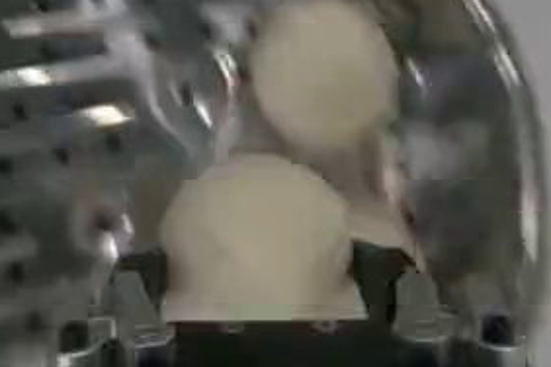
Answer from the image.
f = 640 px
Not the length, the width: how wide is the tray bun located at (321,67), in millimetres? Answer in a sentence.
The real-world width of the tray bun located at (321,67) is close to 68 mm.
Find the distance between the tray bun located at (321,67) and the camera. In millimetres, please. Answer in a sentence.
From the lens, the tray bun located at (321,67) is about 296 mm away.
